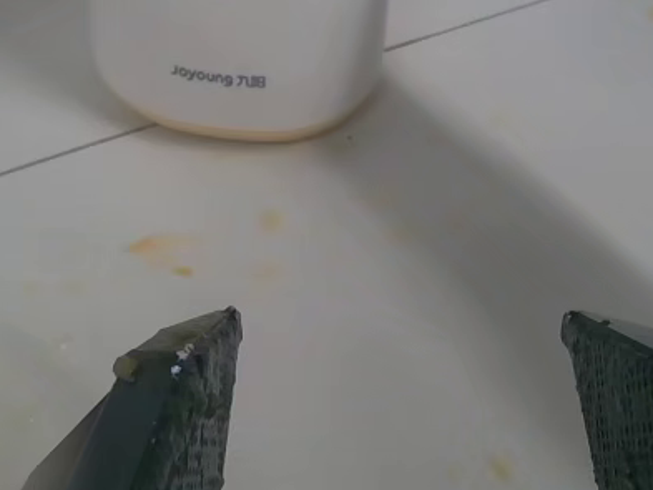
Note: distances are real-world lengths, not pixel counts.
Q1. The spot at (x=474, y=67) is how far from the spot at (x=397, y=49)?
A1. 4.3 centimeters

Q2. Tell me how far into the scene the spot at (x=504, y=245) sits, measured from the camera.
A2. 26.6 centimeters

Q3. i need the depth for the spot at (x=32, y=95)
A3. 30.6 centimeters

Q4. The spot at (x=32, y=95) to the spot at (x=592, y=396), how far?
A4. 28.9 centimeters

Q5. When you look at this photo, can you tell me which of the two, the spot at (x=474, y=67) or the spot at (x=592, y=396), is positioned farther away from the camera that took it?
A5. The spot at (x=474, y=67)

